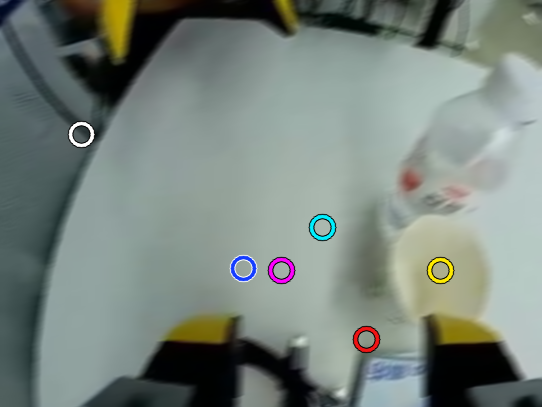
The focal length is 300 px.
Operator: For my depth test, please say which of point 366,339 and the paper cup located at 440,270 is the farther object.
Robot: Point 366,339
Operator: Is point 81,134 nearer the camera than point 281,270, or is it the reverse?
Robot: Point 281,270
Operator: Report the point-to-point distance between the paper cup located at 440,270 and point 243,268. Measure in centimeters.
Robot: 14.7 cm
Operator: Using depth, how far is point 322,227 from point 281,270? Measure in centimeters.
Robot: 5.0 cm
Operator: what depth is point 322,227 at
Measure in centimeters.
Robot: 24.8 cm
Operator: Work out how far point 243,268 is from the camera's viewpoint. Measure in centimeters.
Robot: 23.6 cm
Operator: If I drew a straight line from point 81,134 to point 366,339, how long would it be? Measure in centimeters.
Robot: 34.7 cm
